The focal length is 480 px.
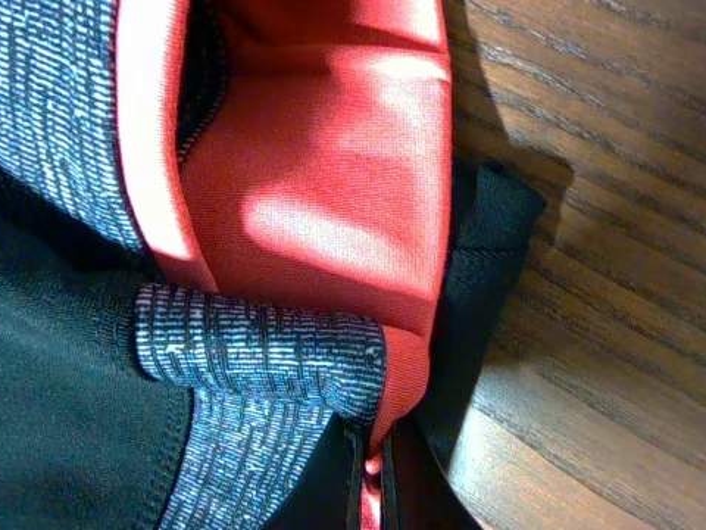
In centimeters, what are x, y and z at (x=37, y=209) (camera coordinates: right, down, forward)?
(-6.1, -1.1, 9.4)

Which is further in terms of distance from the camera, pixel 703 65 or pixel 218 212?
pixel 218 212

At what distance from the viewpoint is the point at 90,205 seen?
89mm

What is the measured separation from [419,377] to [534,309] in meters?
0.027

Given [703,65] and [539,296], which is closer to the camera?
[703,65]

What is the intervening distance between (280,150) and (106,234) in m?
0.036

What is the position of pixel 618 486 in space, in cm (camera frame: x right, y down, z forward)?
(5.5, 4.6, 9.6)

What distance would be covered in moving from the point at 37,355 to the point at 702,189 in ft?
0.473

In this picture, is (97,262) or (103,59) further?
(97,262)

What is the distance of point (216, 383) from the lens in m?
0.089

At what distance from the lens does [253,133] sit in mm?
93

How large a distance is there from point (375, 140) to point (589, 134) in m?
0.037

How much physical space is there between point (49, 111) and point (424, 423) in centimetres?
9.3

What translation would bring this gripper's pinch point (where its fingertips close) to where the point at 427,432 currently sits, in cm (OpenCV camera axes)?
(1.3, 0.3, 1.1)

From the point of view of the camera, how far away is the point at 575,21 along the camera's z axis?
77 mm

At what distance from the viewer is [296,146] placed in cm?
9.1

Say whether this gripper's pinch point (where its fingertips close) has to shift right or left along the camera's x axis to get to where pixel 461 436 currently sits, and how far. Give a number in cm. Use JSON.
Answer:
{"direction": "right", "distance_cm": 2.1}

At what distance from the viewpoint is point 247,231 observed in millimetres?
93

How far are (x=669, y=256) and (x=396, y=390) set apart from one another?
0.175 feet

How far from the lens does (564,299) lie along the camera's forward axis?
0.295 feet

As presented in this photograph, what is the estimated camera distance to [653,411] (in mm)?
89

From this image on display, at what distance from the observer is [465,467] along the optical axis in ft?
0.358

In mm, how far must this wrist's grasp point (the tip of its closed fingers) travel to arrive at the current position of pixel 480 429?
26

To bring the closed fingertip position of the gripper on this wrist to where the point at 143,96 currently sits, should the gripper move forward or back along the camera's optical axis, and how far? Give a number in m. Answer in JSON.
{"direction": "back", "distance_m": 0.019}

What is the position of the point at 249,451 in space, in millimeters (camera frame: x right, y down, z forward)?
(-23, 41, 106)
